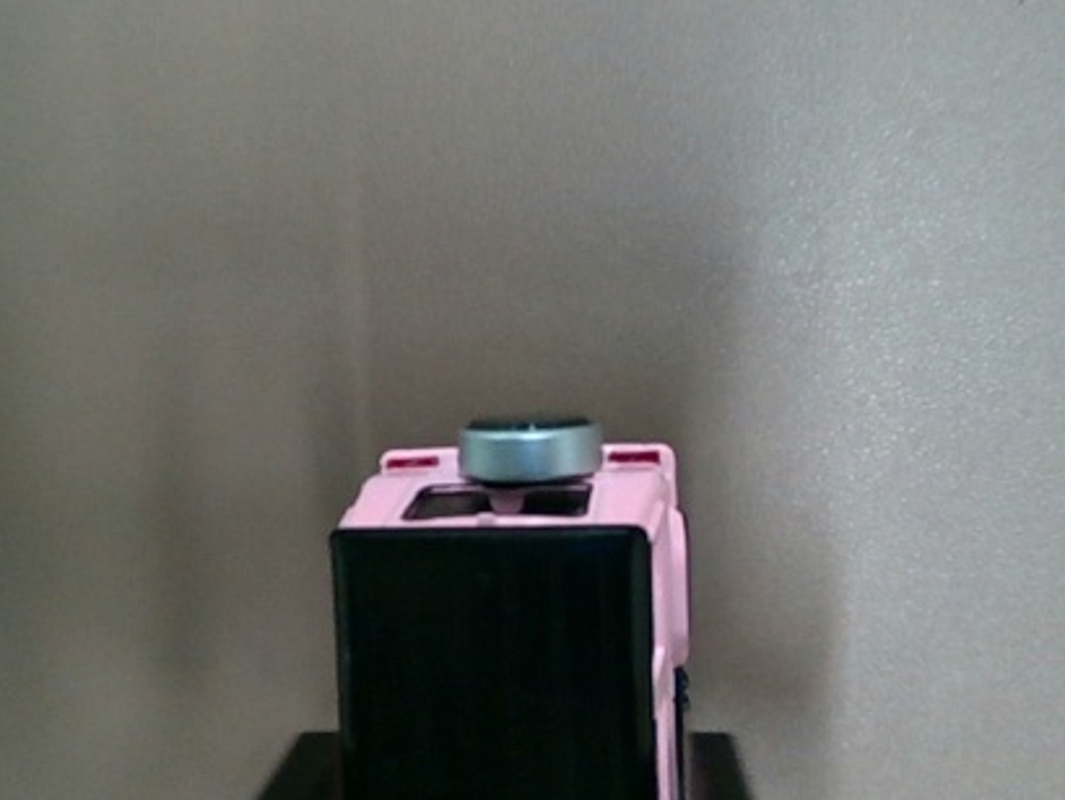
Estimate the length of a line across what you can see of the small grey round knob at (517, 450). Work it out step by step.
True size ≈ 2.0 cm
Edge pixels: (461, 450), (601, 450)
Size in the image = 601 - 461 = 140 px
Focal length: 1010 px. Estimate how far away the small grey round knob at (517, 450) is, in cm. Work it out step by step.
Distance = focal length · true size / size in the image = 1010 · 2.0 / 140 = 14.4 cm
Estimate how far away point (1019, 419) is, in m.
0.160
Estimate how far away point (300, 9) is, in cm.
16.6
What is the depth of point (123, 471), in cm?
17.6
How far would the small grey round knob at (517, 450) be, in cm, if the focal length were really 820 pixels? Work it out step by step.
Distance = focal length · true size / size in the image = 820 · 2.0 / 140 = 11.7 cm
